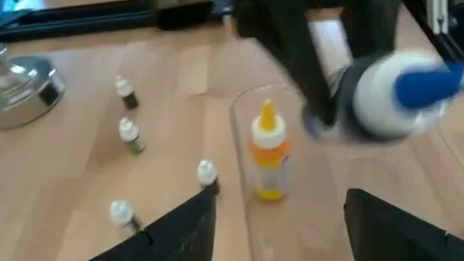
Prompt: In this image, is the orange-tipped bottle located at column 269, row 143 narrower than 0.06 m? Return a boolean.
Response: true

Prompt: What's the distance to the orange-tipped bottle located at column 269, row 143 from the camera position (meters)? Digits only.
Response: 0.274

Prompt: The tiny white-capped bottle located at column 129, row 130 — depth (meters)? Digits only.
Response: 0.378

